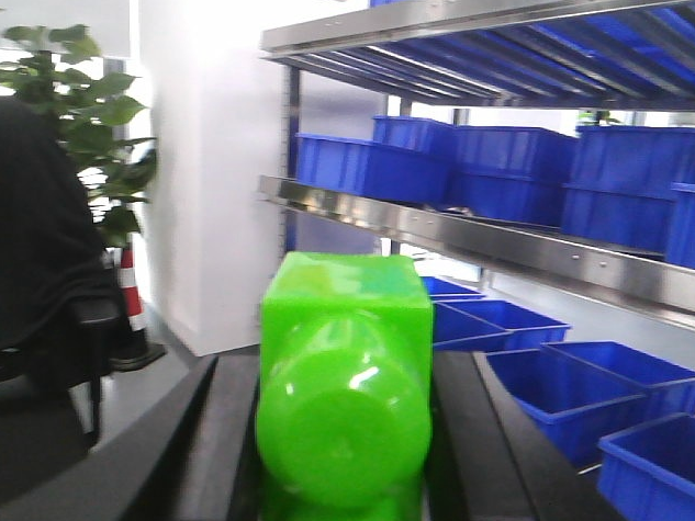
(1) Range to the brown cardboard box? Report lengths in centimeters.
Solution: Brown cardboard box not visible
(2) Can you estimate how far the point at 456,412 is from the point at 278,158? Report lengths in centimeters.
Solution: 233.4
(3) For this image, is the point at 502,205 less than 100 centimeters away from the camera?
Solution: No
